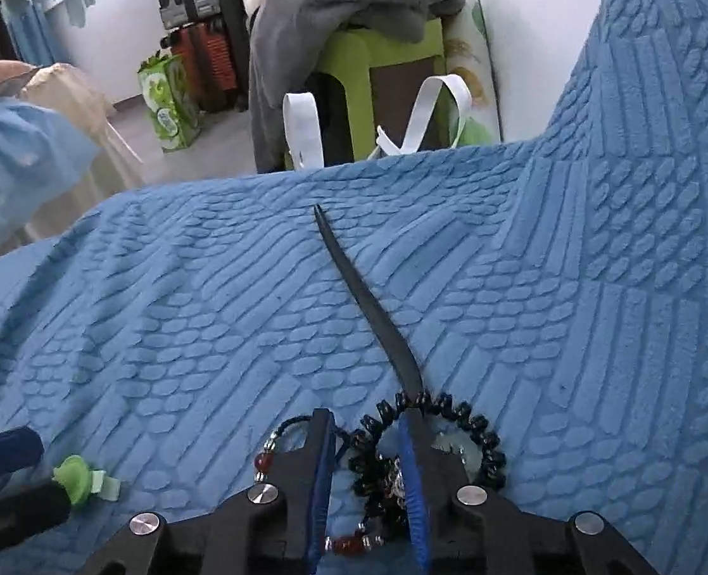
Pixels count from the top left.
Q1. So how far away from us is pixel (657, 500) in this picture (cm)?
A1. 9.3

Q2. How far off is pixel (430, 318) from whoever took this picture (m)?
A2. 0.168

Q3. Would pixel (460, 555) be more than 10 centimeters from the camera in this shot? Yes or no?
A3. No

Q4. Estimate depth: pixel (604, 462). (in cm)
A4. 11.4

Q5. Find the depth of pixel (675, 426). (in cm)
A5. 10.0

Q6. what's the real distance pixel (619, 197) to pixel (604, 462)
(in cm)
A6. 11.3

